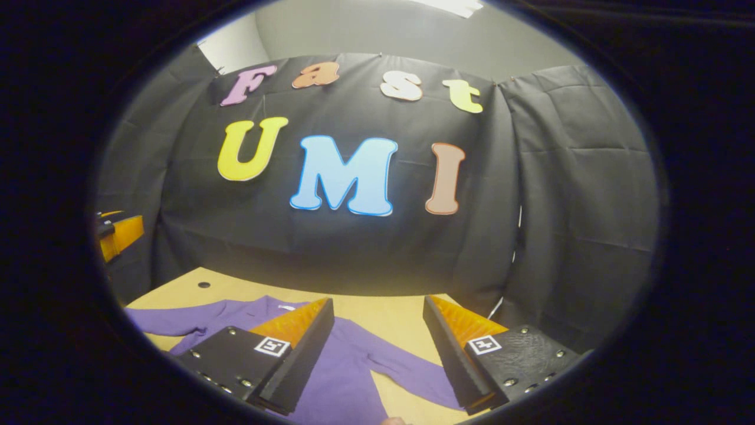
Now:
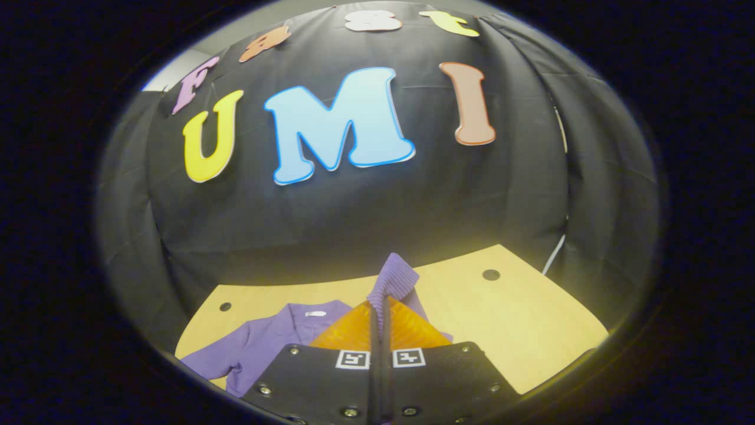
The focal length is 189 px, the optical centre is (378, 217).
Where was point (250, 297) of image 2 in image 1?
[230, 284]
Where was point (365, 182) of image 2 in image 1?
[353, 224]
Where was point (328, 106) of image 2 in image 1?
[345, 161]
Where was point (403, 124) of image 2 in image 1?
[390, 189]
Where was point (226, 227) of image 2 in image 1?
[234, 223]
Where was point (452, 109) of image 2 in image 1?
[429, 183]
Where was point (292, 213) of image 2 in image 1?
[293, 230]
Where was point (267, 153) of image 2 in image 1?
[291, 180]
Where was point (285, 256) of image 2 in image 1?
[273, 261]
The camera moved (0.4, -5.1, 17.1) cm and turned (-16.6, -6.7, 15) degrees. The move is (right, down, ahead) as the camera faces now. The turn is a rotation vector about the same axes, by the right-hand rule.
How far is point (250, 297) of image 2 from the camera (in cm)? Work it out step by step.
Same point in image 1: (230, 284)
Lens distortion: too large to triangulate
Depth by eye ~ 45.9 cm
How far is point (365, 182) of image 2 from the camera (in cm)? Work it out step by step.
Same point in image 1: (353, 224)
Lens distortion: small
Without the rotation = (353, 224) rotated by (16.6, 6.7, -15) degrees = (370, 173)
Shift in y = 173 - 182 = -9 px, too small to triangulate
Depth by eye ~ 44.0 cm
